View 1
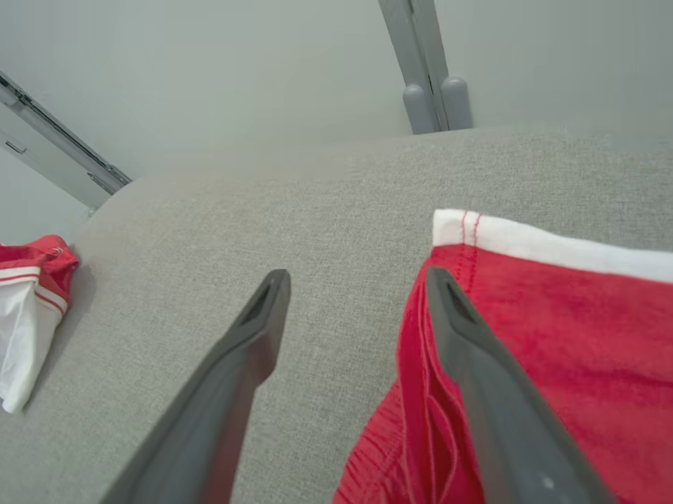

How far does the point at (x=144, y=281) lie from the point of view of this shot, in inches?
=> 13.3 inches
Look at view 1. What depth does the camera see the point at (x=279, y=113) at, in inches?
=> 28.3 inches
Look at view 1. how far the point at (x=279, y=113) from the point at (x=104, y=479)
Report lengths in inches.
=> 26.1 inches
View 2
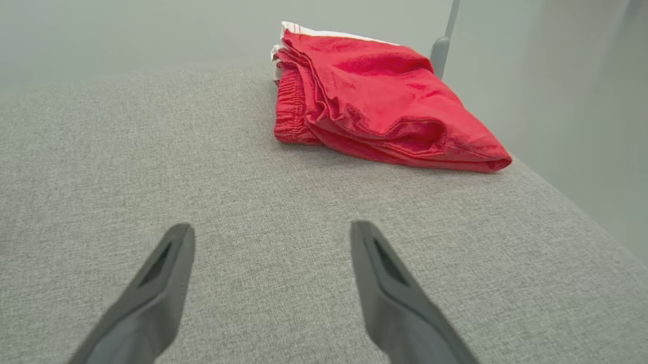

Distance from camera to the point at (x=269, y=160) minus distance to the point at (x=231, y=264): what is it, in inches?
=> 3.0 inches
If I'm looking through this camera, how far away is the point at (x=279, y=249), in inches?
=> 8.5 inches
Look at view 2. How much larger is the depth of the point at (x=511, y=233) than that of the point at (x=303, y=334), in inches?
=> 3.0 inches
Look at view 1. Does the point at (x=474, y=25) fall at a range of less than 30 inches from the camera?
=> Yes
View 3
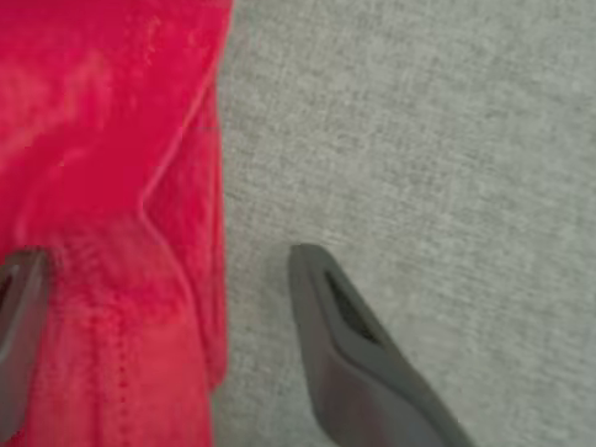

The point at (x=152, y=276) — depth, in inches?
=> 3.7 inches
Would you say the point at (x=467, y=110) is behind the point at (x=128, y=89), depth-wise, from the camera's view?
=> Yes
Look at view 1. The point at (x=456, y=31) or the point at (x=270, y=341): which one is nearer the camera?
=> The point at (x=270, y=341)
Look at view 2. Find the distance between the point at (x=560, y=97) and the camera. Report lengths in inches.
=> 66.2 inches
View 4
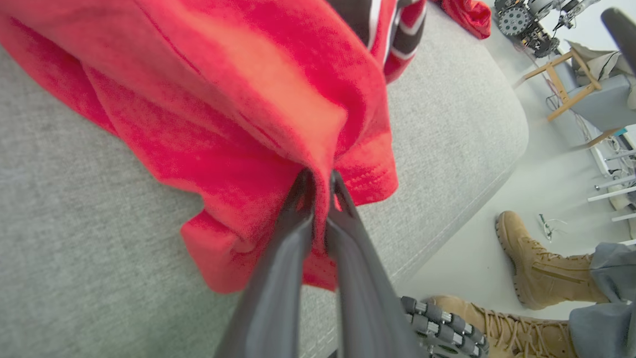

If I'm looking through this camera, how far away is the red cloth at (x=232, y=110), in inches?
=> 3.3 inches
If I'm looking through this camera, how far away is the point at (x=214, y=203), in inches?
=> 4.1 inches
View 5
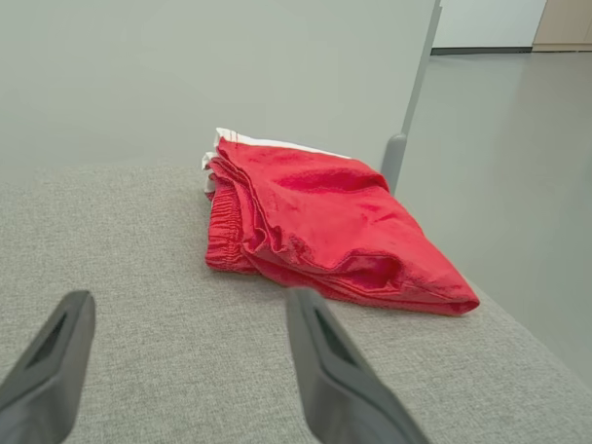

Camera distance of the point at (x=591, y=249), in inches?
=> 63.1 inches
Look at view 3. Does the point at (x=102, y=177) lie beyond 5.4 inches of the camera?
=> No
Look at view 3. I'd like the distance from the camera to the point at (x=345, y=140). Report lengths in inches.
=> 4.5 inches
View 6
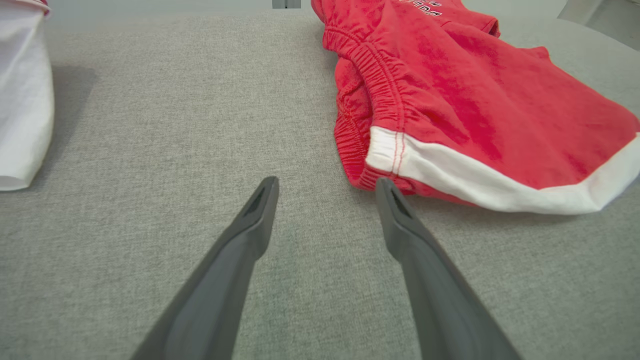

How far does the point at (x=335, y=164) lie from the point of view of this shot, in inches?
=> 6.3 inches
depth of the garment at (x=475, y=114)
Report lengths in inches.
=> 6.4 inches
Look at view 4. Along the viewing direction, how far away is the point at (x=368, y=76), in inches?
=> 3.5 inches
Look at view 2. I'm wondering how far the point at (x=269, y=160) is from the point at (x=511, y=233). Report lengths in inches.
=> 6.3 inches
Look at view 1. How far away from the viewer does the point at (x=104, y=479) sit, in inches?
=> 9.1 inches
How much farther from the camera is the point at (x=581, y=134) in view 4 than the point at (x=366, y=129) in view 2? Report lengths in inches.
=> 63.6 inches
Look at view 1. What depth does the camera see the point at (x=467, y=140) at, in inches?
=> 11.2 inches
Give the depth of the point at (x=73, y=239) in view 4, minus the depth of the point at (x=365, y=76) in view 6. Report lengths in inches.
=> -2.7 inches
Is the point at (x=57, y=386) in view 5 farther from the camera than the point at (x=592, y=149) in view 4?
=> No
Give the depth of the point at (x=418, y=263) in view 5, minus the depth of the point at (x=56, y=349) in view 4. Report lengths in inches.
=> 8.9 inches
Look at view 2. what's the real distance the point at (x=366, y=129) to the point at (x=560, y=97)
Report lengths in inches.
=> 66.5 inches
